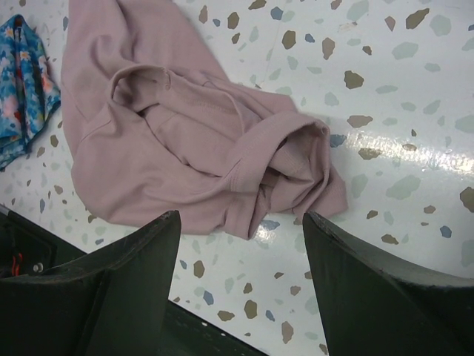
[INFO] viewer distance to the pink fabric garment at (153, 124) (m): 0.325
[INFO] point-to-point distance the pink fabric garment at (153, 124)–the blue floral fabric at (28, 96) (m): 0.232
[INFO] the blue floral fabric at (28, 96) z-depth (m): 0.412
